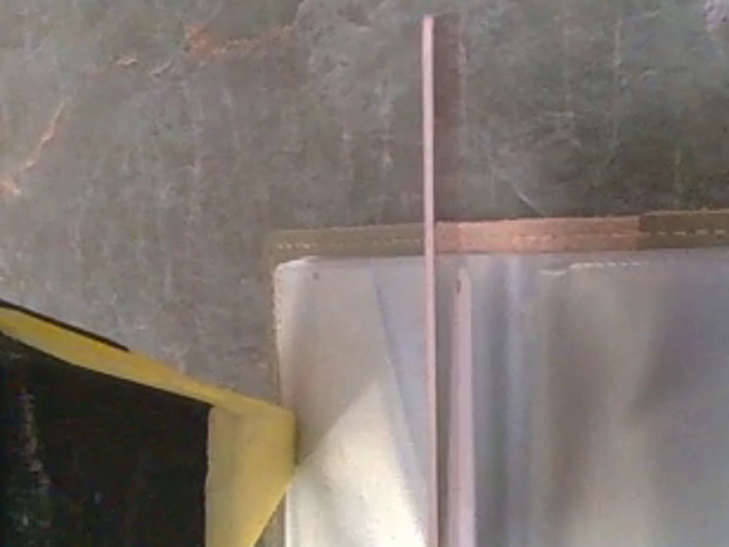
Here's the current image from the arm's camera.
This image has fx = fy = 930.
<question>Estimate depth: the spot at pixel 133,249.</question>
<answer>278mm</answer>
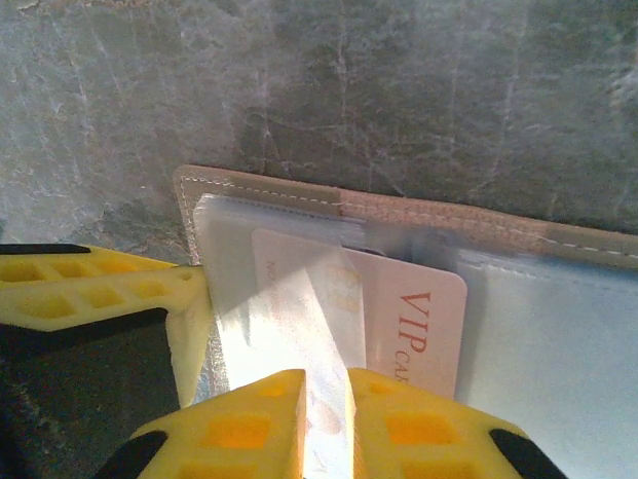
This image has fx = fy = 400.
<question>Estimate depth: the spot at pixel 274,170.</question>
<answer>105mm</answer>
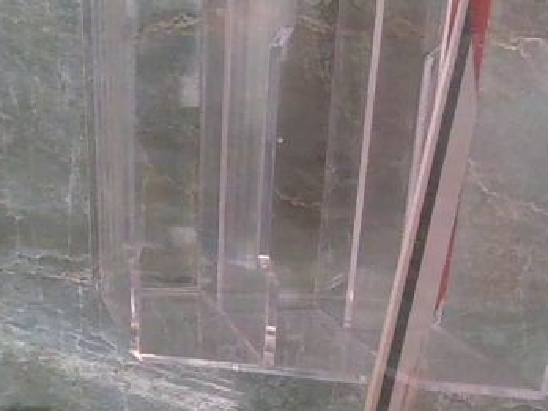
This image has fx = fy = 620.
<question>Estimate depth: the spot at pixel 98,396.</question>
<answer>201mm</answer>
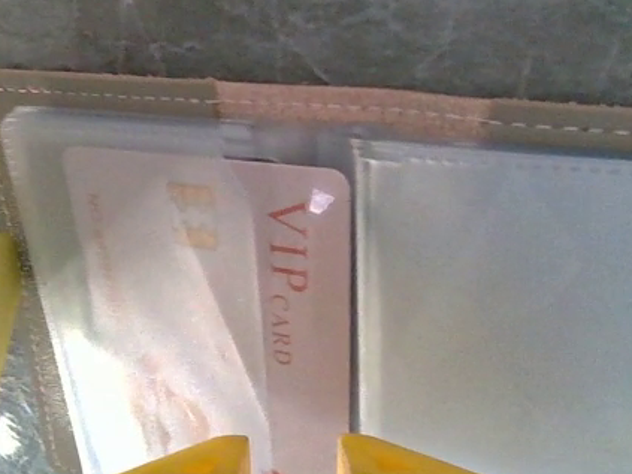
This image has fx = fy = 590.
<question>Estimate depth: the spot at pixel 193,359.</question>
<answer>114mm</answer>
